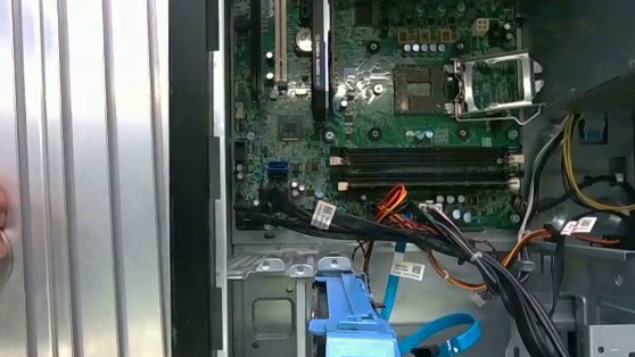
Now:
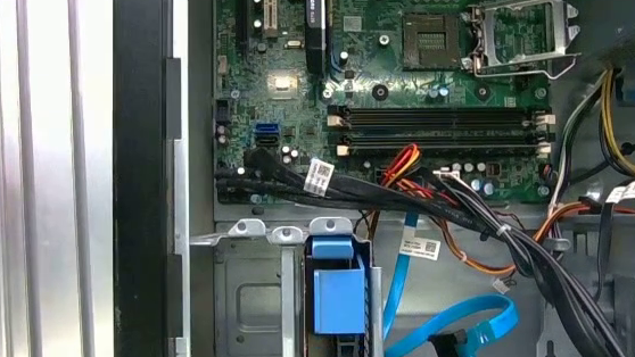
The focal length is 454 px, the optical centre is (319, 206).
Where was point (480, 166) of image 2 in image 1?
[460, 198]
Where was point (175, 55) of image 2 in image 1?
[215, 134]
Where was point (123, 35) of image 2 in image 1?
[176, 122]
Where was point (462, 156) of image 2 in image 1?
[445, 189]
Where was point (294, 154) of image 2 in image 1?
[301, 188]
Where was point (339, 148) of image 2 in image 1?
[340, 184]
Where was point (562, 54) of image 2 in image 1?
[530, 103]
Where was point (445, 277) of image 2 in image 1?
[430, 292]
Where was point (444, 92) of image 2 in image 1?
[430, 134]
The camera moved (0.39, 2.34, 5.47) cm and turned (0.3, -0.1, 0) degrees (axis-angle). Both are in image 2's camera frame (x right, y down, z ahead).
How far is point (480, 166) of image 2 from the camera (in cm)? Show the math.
In image 1: (460, 198)
Lens distortion: small
With the camera's turn undone = (460, 198) rotated by (-0.3, 0.1, 0) degrees = (461, 200)
Shift in y = 200 - 166 = 34 px
Pixels from centre = 200 - 206 = -6 px
Depth = (focal length * move down - pixels from centre * move ahead) / shift = (454 * 2.34 - (-6) * 5.47) / 34 = (1062.36 - (-32.82)) / 34 = 1095.18 / 34 = 32.2 cm
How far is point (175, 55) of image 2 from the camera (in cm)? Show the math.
In image 1: (215, 134)
Lens distortion: small
With the camera's turn undone = (215, 134) rotated by (-0.3, 0.1, 0) degrees = (216, 136)
Shift in y = 136 - 55 = 81 px
Pixels from centre = 136 - 206 = -70 px
Depth = (focal length * move down - pixels from centre * move ahead) / shift = (454 * 2.34 - (-70) * 5.47) / 81 = (1062.36 - (-382.9)) / 81 = 1445.26 / 81 = 17.8 cm
